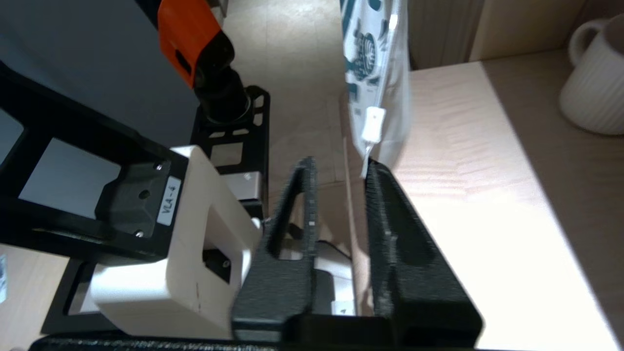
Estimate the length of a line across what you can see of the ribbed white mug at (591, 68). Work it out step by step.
True span: about 12.6 cm
Edge pixels: (591, 21), (591, 130)
Span in pixels = 130 - 21 = 109 px
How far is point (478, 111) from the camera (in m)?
0.41
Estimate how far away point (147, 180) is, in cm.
24.4
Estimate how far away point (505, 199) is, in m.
0.34
